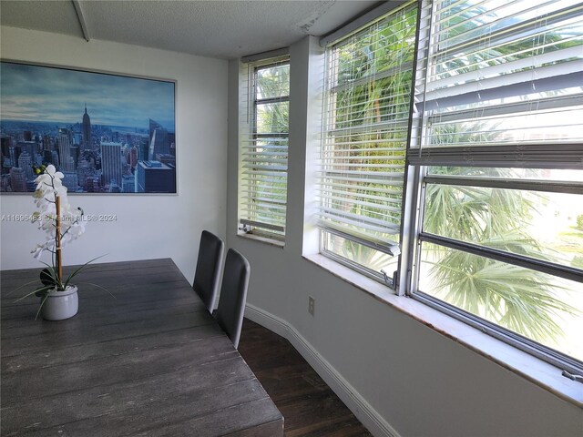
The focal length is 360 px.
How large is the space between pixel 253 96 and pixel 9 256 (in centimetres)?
222

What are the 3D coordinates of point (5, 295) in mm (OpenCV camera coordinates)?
(-1346, 363, 1676)

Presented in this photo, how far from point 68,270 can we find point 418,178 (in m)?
2.01

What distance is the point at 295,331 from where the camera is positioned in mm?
2711

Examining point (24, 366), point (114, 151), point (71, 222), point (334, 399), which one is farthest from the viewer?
point (114, 151)

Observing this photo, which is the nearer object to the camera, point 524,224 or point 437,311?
point 524,224

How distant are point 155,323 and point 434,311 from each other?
47.3 inches

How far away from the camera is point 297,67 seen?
2533 millimetres

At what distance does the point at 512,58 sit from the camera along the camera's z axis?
4.22 feet

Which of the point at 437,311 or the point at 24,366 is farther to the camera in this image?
the point at 437,311

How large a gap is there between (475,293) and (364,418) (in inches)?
37.4

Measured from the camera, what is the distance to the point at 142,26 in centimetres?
237

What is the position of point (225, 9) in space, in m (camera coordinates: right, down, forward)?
(-0.38, -1.21, 2.05)

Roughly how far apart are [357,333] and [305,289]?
0.63 m

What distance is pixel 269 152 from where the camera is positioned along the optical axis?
287 cm

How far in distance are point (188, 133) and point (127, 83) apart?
577 mm

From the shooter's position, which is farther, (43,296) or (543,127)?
(43,296)

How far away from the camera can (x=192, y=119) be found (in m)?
3.03

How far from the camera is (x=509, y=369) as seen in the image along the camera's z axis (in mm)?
1164

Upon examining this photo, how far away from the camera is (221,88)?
3.11 m

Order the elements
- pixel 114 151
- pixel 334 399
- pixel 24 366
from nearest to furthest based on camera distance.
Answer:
pixel 24 366 < pixel 334 399 < pixel 114 151

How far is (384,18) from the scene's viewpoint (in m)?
1.89

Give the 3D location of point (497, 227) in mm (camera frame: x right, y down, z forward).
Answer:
(787, 33, 1356)
